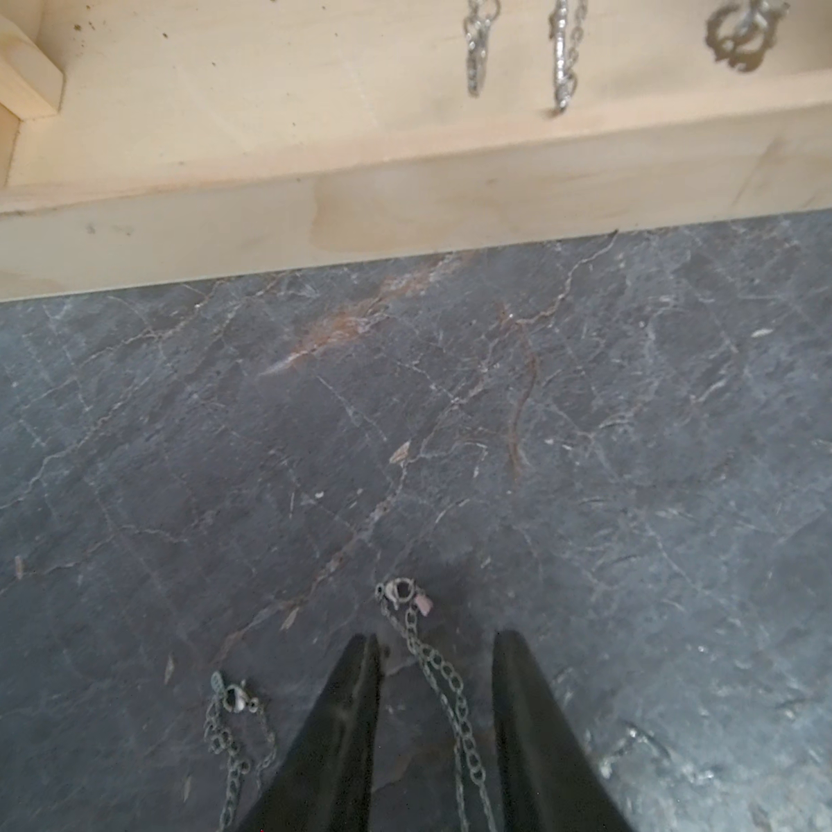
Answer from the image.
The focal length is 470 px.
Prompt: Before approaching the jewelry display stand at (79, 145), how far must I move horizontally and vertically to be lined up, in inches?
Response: 4.7 inches left, 3.5 inches up

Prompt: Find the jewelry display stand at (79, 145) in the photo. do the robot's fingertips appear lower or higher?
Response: lower

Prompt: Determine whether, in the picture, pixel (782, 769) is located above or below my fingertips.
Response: below

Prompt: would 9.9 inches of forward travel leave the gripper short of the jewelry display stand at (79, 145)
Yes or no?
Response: no

